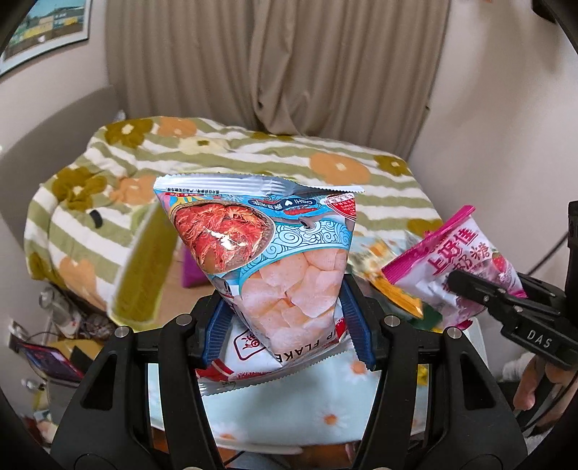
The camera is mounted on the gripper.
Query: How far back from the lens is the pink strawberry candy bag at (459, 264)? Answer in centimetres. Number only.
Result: 15.8
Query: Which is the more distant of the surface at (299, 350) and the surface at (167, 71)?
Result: surface at (167, 71)
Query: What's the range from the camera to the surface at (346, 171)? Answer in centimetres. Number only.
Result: 101.1
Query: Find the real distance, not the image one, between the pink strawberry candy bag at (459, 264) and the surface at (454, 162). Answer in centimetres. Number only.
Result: 118.6
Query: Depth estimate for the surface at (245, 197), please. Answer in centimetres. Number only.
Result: 10.1
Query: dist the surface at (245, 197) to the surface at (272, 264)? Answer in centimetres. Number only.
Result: 3.4
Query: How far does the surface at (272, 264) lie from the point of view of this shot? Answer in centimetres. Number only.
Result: 8.8
